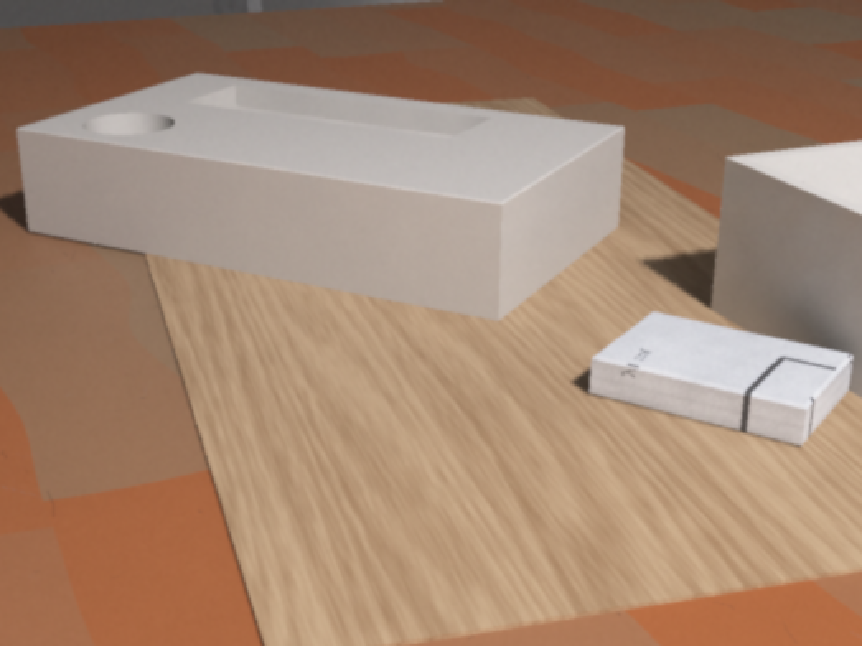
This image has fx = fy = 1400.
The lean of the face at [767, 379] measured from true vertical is 90 degrees.
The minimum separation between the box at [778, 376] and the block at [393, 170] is 0.05 m.
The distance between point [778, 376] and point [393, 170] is 0.14 m.
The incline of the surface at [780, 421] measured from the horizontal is 90 degrees.
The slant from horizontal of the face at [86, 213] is 90 degrees.
